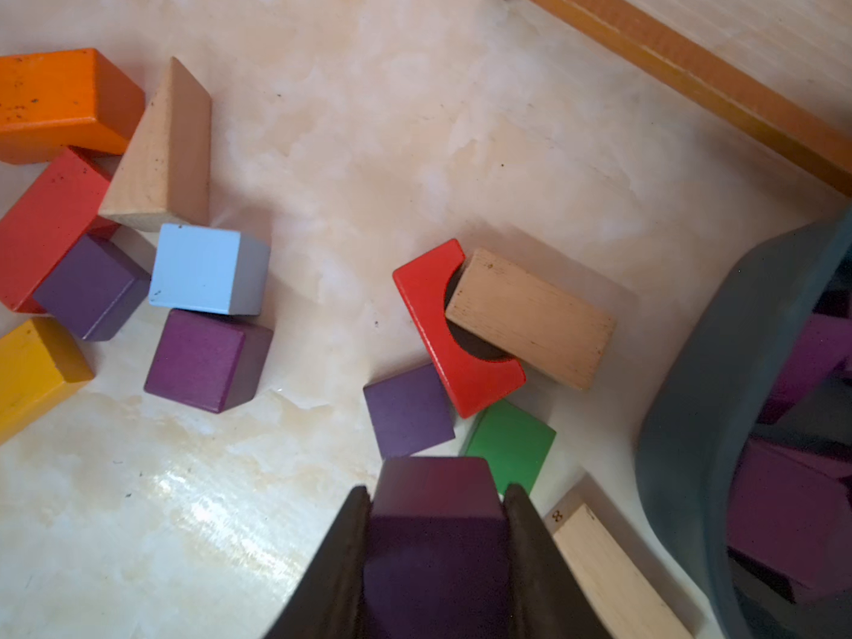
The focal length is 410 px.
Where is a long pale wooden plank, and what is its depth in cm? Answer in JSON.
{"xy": [614, 569], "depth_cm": 15.8}
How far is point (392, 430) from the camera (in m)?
0.160
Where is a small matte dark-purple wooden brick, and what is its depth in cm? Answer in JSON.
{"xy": [437, 531], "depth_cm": 7.9}
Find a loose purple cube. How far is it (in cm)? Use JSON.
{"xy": [407, 410], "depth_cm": 16.1}
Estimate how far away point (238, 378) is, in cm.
15.2
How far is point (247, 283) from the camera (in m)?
0.163
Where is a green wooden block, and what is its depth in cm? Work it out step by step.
Position in the image: (509, 443)
Edges: (472, 431), (542, 466)
Span in pixels = √((542 - 472)² + (466 - 431)²) = 78 px
True span ≈ 3.1 cm
Depth = focal length × true span / span in pixels = 410 × 3.1 / 78 = 16.3 cm
